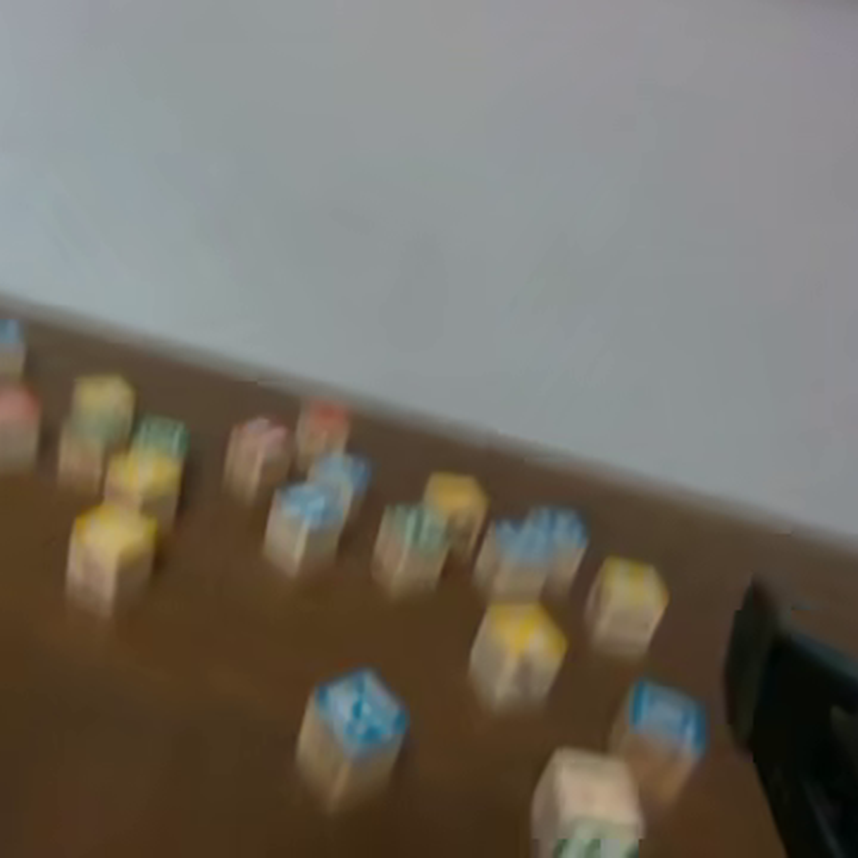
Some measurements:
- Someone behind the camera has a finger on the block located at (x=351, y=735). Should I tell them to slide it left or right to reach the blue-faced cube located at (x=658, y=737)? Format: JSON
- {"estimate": "right"}
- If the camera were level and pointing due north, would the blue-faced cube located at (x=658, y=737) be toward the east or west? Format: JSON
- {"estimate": "east"}
